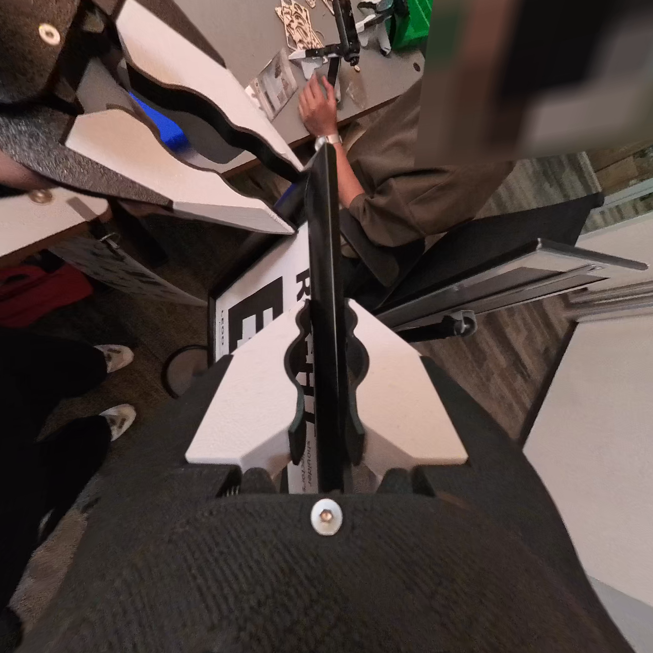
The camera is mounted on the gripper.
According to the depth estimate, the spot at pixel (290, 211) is 0.168 m from the camera.
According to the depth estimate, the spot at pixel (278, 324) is 0.110 m from the camera.
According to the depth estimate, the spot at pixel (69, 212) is 0.476 m from the camera.
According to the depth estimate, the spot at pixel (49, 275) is 0.828 m from the camera.
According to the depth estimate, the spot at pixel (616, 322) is 2.515 m from the camera.
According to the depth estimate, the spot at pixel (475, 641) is 0.037 m from the camera.
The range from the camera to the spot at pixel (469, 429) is 0.070 m.
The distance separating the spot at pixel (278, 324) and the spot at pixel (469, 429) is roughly 0.074 m.
